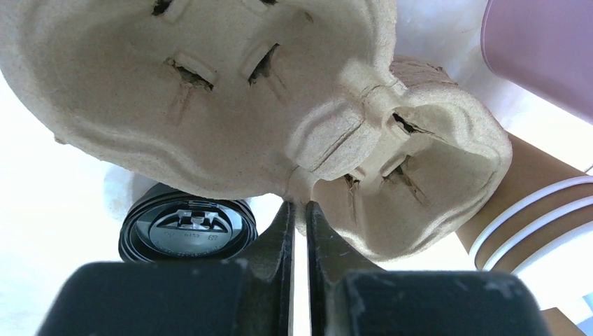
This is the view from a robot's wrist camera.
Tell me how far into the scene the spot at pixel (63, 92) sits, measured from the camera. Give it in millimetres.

108 mm

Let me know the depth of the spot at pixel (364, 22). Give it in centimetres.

11.1 cm

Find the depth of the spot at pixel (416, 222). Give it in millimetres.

172 mm

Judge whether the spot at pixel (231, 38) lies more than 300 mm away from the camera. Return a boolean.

False

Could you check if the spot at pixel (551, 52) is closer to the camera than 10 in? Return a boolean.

True

